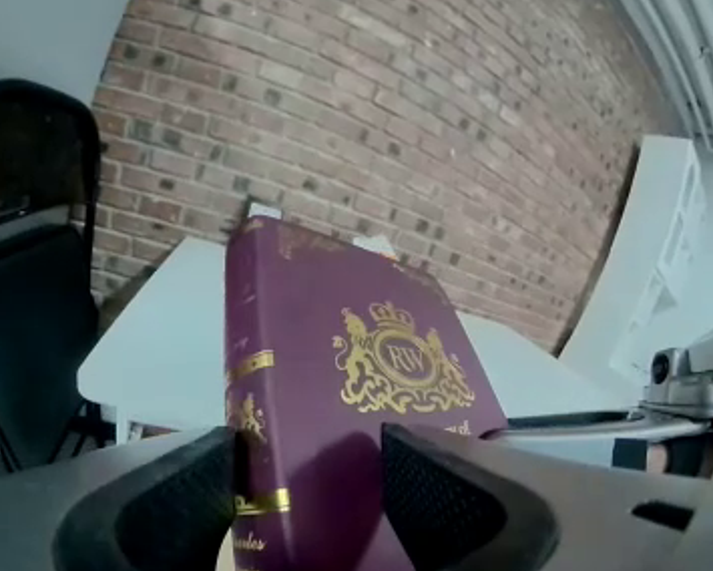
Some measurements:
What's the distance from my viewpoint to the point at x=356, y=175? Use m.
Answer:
The point at x=356, y=175 sits about 0.810 m away.
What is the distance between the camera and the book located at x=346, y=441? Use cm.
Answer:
I'd say 10.1 cm.
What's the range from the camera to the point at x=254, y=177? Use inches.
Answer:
It's roughly 28.0 in from the lens.
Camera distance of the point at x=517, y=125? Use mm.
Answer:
Looks like 948 mm.
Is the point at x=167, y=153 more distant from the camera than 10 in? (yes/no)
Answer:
yes
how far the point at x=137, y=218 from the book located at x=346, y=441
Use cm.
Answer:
My estimate is 79.4 cm.
